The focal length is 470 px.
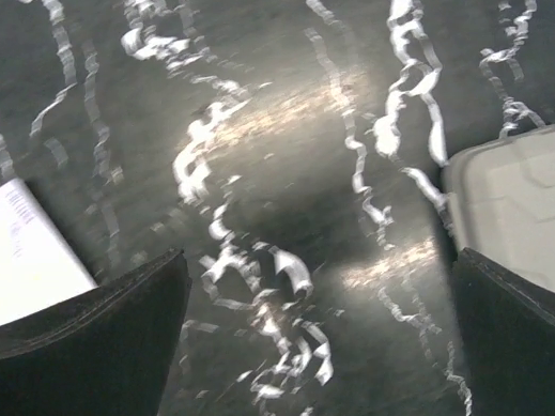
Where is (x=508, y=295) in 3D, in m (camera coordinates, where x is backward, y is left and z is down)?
(-0.100, -0.052, 0.020)

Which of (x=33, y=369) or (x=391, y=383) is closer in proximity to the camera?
(x=33, y=369)

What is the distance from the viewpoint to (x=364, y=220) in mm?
251

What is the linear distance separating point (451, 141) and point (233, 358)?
0.17 metres

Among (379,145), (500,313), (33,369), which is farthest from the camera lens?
(379,145)

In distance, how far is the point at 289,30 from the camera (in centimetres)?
24.3

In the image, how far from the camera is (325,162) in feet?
0.82

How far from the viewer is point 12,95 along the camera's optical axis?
0.25 metres

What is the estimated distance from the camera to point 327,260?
25.4 centimetres

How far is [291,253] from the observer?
0.26 meters

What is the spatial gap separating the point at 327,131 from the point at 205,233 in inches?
3.38

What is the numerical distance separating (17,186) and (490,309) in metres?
0.23

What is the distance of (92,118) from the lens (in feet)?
0.83

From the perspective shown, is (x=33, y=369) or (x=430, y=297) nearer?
(x=33, y=369)

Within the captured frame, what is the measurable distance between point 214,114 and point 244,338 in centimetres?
12.3

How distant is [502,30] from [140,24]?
0.633 ft

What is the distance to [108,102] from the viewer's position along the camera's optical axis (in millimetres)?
251

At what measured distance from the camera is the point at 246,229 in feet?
0.83

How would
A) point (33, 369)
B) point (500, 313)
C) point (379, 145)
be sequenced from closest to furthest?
point (33, 369) < point (500, 313) < point (379, 145)

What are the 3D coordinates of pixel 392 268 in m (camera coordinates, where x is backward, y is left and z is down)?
(-0.253, -0.064, 0.034)

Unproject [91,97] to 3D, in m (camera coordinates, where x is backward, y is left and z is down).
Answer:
(-0.252, 0.096, -0.058)

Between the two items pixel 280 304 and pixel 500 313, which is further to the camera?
pixel 280 304

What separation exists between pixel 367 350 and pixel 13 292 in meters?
0.19
